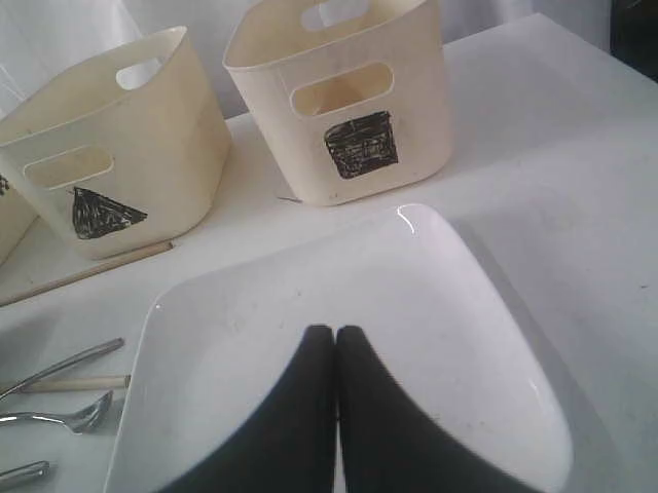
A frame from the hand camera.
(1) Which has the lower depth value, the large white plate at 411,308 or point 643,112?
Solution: large white plate at 411,308
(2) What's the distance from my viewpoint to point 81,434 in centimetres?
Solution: 35.2
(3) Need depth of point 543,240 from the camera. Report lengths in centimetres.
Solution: 35.2
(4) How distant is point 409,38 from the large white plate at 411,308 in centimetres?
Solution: 18.7
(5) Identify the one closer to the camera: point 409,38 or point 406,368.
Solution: point 406,368
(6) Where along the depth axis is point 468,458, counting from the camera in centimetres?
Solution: 6.8
